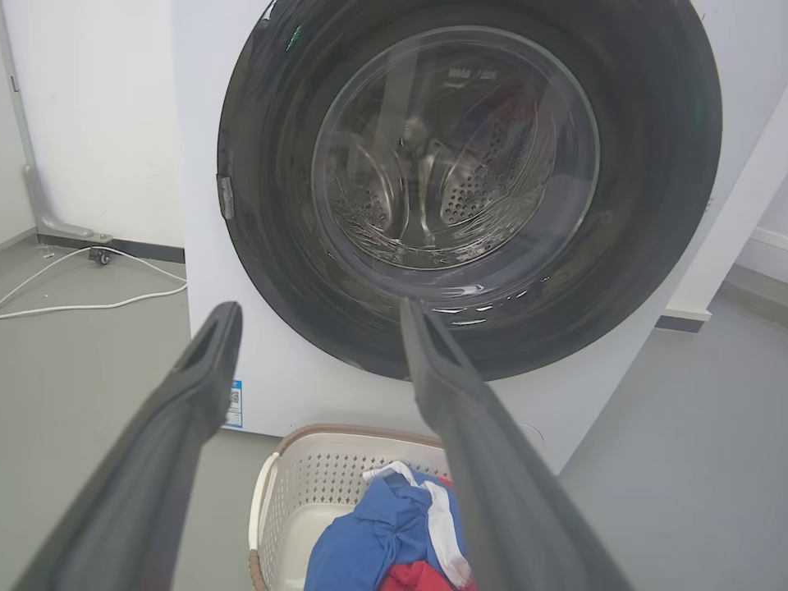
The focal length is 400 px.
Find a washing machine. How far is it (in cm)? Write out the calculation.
Pixel: (451, 150)
Opposite edges: (185, 235), (694, 235)
Span in the image = 694 - 185 = 509 px
Real span ≈ 55.9 cm
Distance from the camera = focal length · real span / span in the image = 400 · 55.9 / 509 = 43.9 cm
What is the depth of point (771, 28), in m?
0.34
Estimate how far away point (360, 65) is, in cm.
39.9
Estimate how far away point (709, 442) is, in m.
0.80
